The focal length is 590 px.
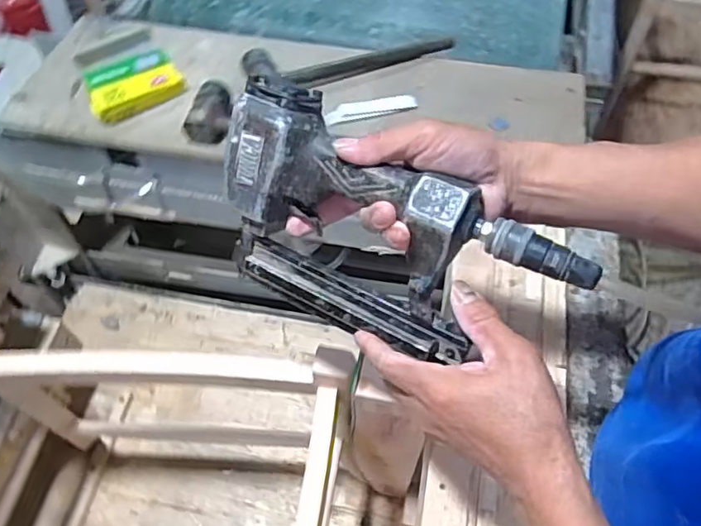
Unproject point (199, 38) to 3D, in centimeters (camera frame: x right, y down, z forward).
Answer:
(-24.5, -36.5, 96.5)

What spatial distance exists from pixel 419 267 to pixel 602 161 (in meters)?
0.150

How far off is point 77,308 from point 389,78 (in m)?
0.754

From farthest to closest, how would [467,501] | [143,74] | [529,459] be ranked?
[143,74]
[467,501]
[529,459]

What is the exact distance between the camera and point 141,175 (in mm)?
902

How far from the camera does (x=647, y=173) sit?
41.2cm

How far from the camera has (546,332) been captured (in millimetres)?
653

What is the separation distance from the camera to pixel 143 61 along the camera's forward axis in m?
0.846

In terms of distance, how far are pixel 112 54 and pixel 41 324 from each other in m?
0.425

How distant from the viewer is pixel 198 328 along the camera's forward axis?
44.55 inches

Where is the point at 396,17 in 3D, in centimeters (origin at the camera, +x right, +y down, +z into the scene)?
(8.9, -47.4, 115.0)

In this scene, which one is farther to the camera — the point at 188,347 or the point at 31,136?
the point at 188,347

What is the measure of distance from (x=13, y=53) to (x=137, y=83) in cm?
41.0

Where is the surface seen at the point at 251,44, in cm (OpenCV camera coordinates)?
(-15.8, -35.0, 95.0)

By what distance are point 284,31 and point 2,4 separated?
2.691ft

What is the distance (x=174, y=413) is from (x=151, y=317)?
0.671 ft

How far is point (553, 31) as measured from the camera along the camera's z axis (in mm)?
1104

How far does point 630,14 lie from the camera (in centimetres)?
177.9

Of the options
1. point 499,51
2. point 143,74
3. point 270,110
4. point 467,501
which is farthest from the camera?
point 499,51

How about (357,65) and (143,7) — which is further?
(143,7)

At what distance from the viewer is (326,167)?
44.0cm

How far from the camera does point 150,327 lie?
1.134 m

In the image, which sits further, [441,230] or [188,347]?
[188,347]
